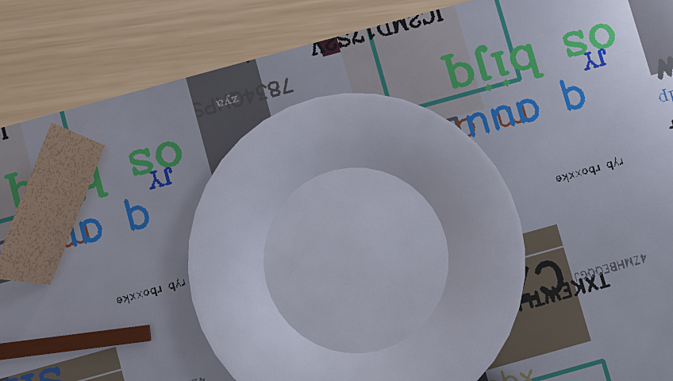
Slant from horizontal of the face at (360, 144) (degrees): 24 deg
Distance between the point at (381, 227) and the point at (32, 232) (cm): 17.1 cm
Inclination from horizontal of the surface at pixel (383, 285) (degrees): 0 deg
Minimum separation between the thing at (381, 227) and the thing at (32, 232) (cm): 6.1 cm
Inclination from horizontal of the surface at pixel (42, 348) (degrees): 0 deg
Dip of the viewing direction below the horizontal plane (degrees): 86 deg
